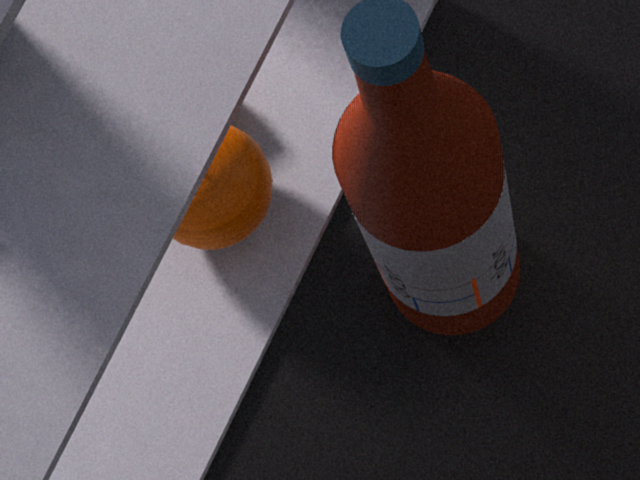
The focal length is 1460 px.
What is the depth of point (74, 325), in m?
0.638
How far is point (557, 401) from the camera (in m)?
0.795
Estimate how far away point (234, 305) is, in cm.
84.0
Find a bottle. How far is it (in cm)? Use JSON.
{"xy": [424, 176], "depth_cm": 62.2}
